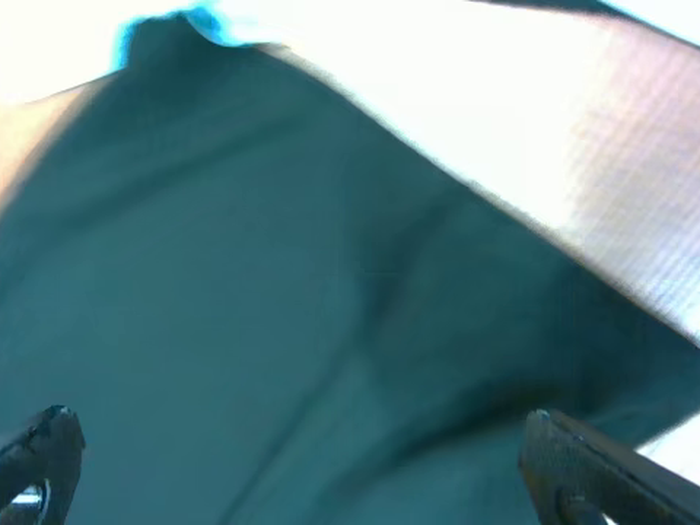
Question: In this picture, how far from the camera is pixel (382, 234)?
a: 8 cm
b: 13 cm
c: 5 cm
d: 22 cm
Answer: d

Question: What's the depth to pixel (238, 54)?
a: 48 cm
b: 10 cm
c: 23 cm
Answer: c

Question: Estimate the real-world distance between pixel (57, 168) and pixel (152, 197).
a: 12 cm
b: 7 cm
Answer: b

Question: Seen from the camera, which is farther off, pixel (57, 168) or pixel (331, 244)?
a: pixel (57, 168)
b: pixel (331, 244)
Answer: a

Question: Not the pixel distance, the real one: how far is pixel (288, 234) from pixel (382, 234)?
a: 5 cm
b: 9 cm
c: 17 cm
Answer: a

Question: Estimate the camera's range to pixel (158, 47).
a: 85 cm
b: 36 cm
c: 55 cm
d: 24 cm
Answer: d

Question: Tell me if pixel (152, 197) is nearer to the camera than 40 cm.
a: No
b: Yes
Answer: b

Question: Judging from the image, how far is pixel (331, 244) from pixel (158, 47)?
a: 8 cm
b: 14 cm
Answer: b

